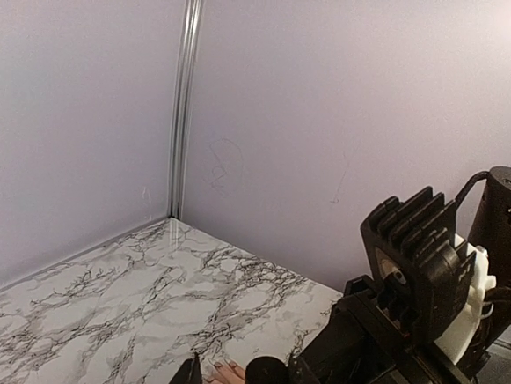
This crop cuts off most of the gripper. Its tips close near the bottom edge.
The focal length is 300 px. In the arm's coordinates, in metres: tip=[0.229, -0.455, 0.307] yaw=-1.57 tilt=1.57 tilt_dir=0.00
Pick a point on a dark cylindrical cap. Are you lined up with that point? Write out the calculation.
Dark cylindrical cap: pixel (266, 372)
Spot straight below the gripper: (243, 372)
Error right in the picture ≈ 0.008 m
Error up in the picture ≈ 0.000 m
Picture right, in the arm's axes = (cos(yaw), sin(yaw)) = (cos(-1.57), sin(-1.57)) = (0.001, -1.000)
Picture up, in the arm's axes = (-sin(yaw), cos(yaw)) = (1.000, 0.001)
Move = error right × picture right + error up × picture up = 0.008 × (0.001, -1.000) + 0.000 × (1.000, 0.001) = (0.000, -0.008) m
New position = tip + move = (0.229, -0.455) + (0.000, -0.008) = (0.229, -0.463) m
Distance to move = √(0.000² + (-0.008)²) = 0.008 m
Lined up (within 0.02 m)? 0.008 < 0.02, so yes
